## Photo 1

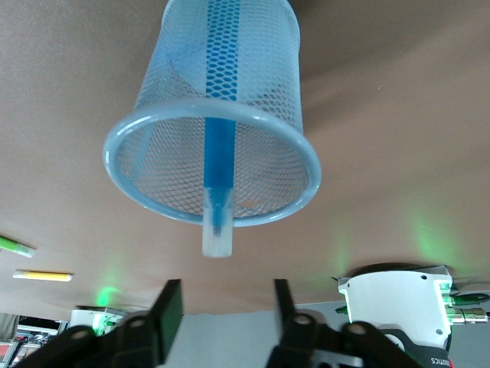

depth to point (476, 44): 17 cm
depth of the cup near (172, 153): 16 cm
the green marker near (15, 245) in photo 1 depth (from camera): 50 cm
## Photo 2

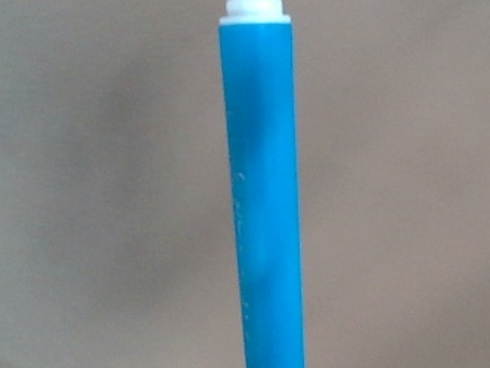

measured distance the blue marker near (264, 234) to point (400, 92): 21 cm
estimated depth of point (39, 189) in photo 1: 34 cm
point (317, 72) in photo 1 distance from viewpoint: 19 cm
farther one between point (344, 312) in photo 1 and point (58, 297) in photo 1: point (58, 297) in photo 1
